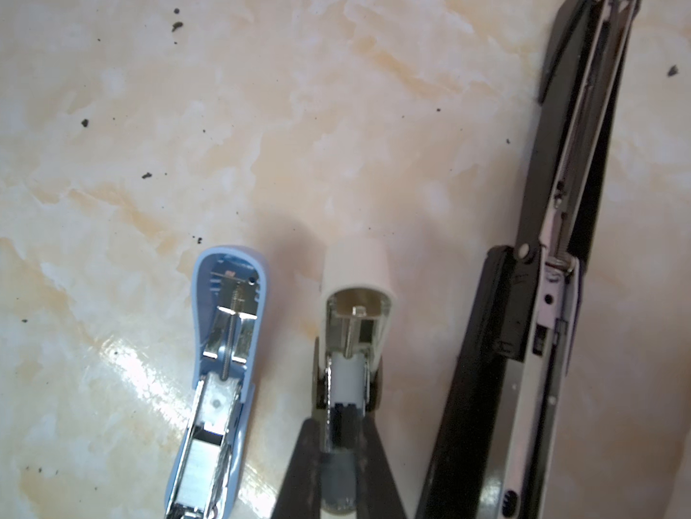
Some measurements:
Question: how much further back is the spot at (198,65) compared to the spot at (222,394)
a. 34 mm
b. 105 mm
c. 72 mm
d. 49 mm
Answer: a

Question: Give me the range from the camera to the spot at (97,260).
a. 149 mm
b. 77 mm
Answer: a

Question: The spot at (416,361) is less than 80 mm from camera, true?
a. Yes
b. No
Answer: b

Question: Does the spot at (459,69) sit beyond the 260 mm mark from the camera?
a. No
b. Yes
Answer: a

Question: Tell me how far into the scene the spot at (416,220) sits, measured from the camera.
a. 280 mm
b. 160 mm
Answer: b

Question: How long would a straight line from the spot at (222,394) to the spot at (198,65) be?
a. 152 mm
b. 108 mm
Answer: a

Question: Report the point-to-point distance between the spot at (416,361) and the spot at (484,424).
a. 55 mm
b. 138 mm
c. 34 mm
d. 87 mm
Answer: c

